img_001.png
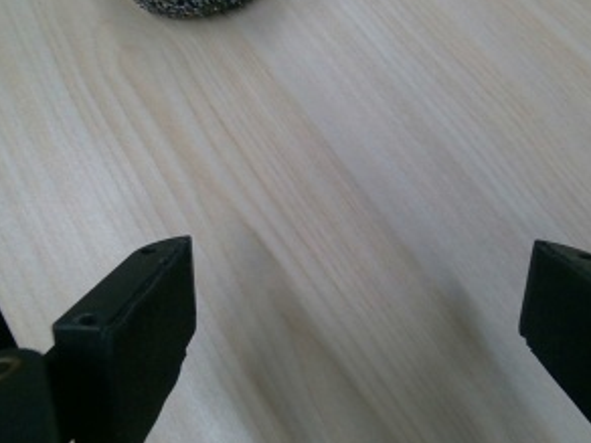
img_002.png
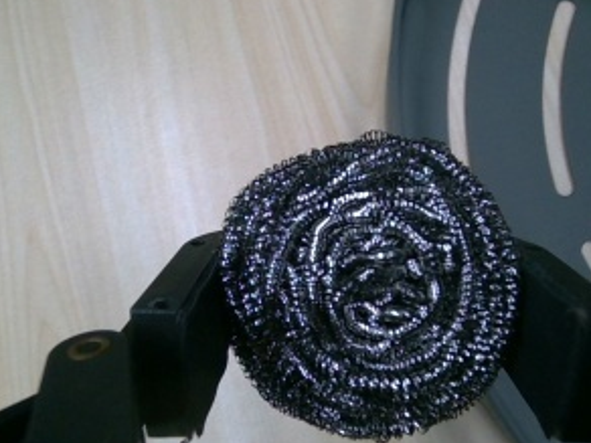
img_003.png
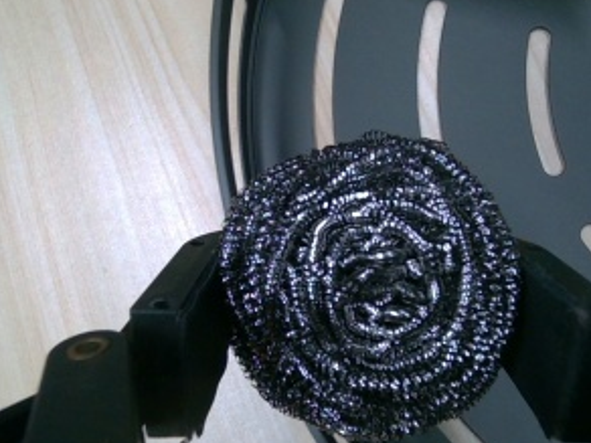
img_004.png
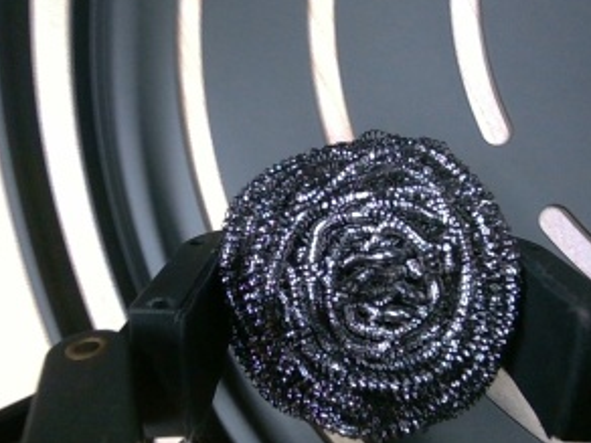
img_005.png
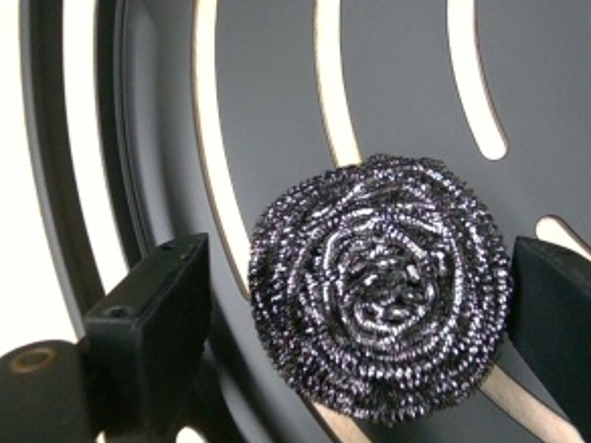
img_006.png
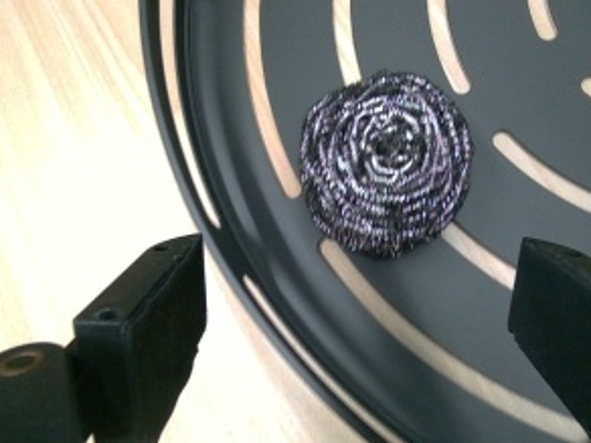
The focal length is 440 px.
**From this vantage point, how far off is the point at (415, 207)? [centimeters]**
13.5 centimeters

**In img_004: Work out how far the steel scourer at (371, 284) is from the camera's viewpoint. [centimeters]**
6.3 centimeters

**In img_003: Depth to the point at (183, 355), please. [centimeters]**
6.6 centimeters

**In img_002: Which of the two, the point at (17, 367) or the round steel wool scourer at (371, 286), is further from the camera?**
the point at (17, 367)

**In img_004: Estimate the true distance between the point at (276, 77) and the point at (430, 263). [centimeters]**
8.6 centimeters

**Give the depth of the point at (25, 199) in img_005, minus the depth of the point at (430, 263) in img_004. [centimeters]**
9.3 centimeters

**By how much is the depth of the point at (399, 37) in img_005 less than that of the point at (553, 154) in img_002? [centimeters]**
4.8 centimeters

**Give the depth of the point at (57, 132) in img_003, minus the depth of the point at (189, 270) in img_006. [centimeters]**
10.2 centimeters

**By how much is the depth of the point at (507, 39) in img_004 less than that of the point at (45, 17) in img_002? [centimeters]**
10.6 centimeters

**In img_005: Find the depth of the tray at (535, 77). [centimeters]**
12.4 centimeters

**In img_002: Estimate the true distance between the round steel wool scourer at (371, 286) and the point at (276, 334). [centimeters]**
1.6 centimeters

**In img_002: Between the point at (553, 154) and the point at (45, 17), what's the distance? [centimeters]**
24.8 centimeters

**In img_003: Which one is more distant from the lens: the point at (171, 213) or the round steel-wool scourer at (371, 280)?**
the point at (171, 213)

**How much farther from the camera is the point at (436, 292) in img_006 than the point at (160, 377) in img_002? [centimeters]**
9.8 centimeters

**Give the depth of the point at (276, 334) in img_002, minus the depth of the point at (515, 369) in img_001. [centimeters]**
-4.6 centimeters

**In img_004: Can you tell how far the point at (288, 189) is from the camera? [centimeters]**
7.0 centimeters

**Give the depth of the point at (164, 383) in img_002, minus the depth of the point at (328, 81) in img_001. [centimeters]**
-7.1 centimeters

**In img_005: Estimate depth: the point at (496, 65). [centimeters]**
12.6 centimeters

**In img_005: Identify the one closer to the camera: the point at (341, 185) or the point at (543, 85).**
the point at (341, 185)

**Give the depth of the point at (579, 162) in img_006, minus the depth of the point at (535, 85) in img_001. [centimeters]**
3.2 centimeters

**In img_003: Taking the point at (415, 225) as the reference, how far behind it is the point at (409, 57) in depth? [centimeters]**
10.6 centimeters

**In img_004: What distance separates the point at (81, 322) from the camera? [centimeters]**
13.6 centimeters

